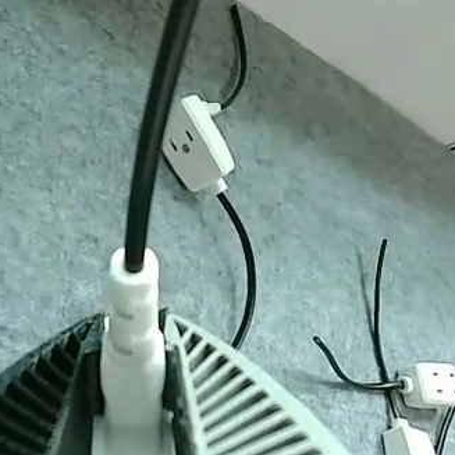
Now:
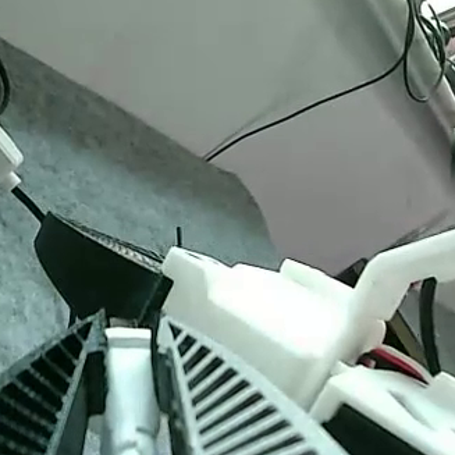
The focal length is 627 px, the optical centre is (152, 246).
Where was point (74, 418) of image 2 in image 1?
on the gripper
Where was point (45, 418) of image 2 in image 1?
on the gripper
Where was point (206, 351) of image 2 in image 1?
on the gripper
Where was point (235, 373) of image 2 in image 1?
on the gripper
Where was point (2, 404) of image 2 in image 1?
on the gripper
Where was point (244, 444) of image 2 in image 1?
on the gripper
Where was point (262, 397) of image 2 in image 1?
on the gripper
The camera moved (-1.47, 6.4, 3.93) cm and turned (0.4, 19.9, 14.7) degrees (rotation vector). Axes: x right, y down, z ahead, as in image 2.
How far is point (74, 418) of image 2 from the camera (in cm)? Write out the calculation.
Match in image 1: it moves with the camera, so can't triangulate
Depth ≈ 10.8 cm
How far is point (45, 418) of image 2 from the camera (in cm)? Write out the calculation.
Match in image 1: it moves with the camera, so can't triangulate
Depth ≈ 10.2 cm
